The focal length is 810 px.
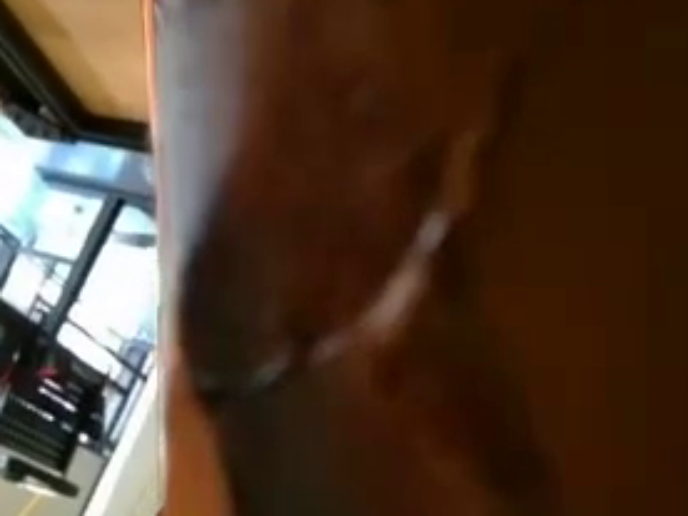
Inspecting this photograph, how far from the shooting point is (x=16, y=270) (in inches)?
149.47

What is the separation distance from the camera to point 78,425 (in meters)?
2.697

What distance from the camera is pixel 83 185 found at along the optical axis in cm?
346.0

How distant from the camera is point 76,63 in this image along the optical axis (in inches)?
24.99

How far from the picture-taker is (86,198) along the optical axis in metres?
3.572

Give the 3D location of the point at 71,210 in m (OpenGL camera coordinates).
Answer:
(-1.331, 0.234, -3.804)

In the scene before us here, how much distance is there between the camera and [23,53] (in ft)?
2.058

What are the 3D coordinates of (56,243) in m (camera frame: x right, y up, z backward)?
(-1.460, 0.080, -3.938)

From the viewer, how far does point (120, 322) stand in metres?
4.054

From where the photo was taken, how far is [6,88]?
67.8 cm

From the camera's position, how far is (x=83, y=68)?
2.100 ft

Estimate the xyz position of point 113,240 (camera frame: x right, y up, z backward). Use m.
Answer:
(-1.100, 0.085, -3.741)
